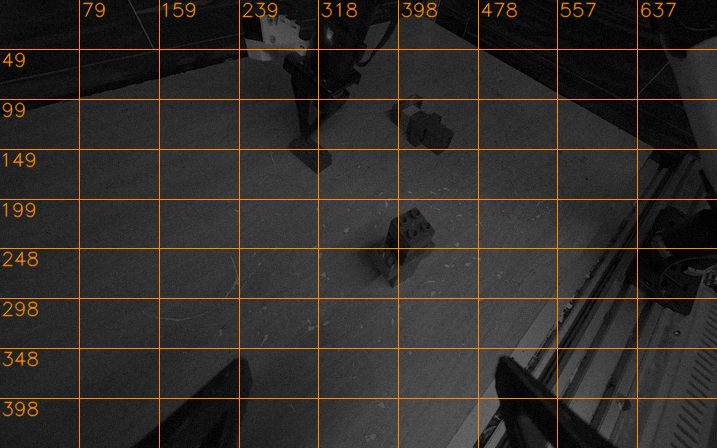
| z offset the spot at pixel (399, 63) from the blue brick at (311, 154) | 21.8 cm. |
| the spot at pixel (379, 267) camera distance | 27.1 cm. |
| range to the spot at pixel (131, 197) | 33.1 cm. |
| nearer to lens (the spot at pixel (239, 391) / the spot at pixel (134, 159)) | The spot at pixel (239, 391). |
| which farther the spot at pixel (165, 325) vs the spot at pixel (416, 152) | The spot at pixel (416, 152). |
